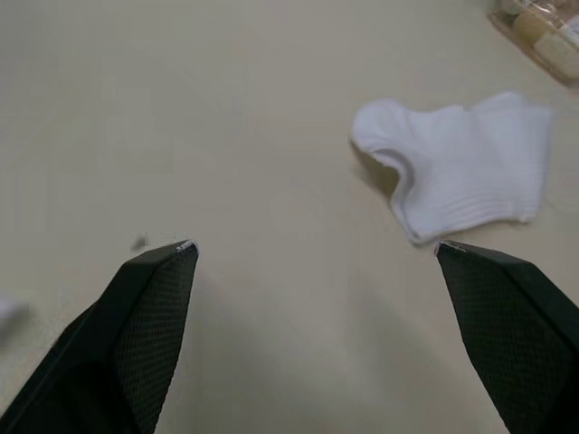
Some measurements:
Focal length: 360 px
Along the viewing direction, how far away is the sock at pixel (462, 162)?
About 23.4 cm from the camera.
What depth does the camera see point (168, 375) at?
It's about 7.8 cm away.
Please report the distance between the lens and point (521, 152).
Maybe 25.3 cm.
